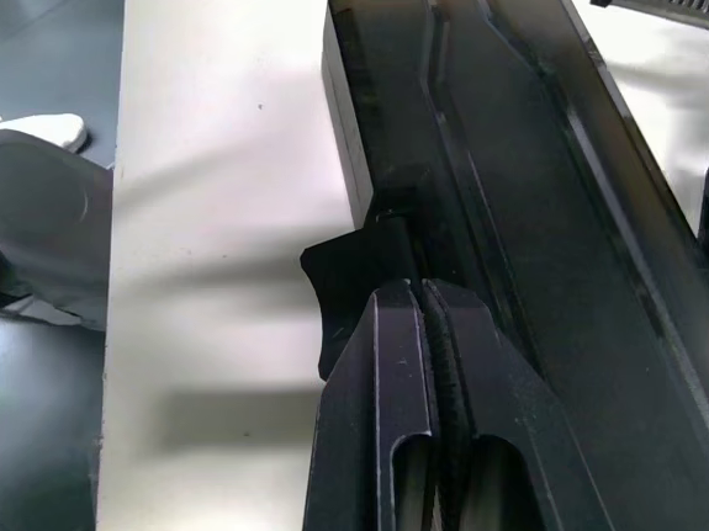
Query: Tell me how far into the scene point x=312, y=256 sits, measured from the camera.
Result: The camera is 132 mm from point x=312, y=256.
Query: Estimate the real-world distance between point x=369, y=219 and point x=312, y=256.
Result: I get 21 mm.
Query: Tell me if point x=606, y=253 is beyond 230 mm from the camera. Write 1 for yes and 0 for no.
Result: 0
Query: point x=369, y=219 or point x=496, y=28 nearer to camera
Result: Point x=369, y=219 is closer.
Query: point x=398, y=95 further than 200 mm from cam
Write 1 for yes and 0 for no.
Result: 0
